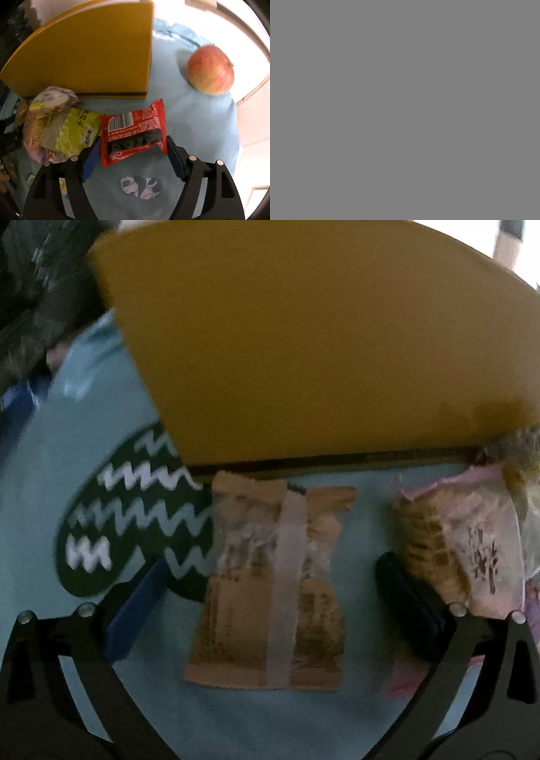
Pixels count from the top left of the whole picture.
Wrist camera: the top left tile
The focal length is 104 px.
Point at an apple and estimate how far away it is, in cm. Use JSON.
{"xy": [211, 69], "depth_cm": 9.3}
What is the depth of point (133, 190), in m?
0.098
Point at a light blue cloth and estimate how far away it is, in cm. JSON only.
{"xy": [194, 118], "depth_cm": 12.6}
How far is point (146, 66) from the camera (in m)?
0.087
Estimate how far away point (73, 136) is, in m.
0.108
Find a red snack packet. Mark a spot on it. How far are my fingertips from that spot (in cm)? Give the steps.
Where the fingertips would meet: at (134, 139), depth ~ 12.9 cm
Red snack packet: at (133, 130), depth ~ 9.9 cm
Ahead = object depth - fingertip depth = 9.9 - 12.9 = -3.0 cm
Right of the fingertips ~ -0.1 cm
Down from the fingertips ~ -1.7 cm
Straight-line distance = sqrt(ahead**2 + right**2 + down**2) = sqrt((-3.0)**2 + (-0.1)**2 + (-1.7)**2) = 3.4 cm
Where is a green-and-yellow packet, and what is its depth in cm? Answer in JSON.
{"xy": [72, 132], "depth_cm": 11.1}
